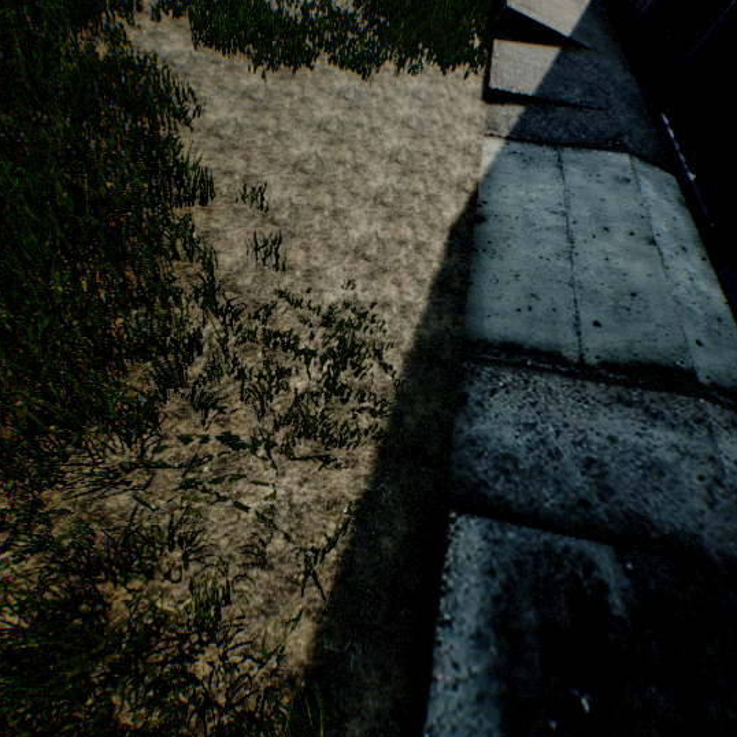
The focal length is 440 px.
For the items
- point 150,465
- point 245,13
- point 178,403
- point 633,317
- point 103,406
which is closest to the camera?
point 103,406

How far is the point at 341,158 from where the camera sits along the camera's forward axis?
212 inches

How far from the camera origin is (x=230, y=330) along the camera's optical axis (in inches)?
145

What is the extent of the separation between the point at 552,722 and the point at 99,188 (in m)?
4.91

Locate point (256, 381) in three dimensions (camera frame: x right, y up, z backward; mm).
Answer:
(-862, -94, -3471)

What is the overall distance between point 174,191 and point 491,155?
462 centimetres

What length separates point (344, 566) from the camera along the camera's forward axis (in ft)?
9.84

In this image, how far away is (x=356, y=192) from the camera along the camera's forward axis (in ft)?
16.8

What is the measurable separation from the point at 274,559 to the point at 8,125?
14.5 feet

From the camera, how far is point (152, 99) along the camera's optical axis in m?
4.49

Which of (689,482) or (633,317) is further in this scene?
(633,317)

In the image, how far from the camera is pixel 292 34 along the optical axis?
21.6 ft

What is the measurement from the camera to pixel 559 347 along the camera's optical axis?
430 centimetres

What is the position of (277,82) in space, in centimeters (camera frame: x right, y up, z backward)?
(-123, 390, -586)

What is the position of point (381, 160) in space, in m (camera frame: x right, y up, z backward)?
(0.18, 2.73, -5.61)

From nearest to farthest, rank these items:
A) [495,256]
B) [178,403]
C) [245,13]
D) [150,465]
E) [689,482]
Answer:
[150,465], [178,403], [689,482], [495,256], [245,13]

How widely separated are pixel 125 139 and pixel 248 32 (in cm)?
342

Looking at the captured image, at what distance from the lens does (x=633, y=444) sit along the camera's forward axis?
3.67 meters

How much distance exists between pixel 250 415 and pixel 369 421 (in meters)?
0.93

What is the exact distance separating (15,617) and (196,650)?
0.95 meters

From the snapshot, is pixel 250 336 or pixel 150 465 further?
pixel 250 336

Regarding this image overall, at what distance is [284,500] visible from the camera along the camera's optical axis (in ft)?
10.2
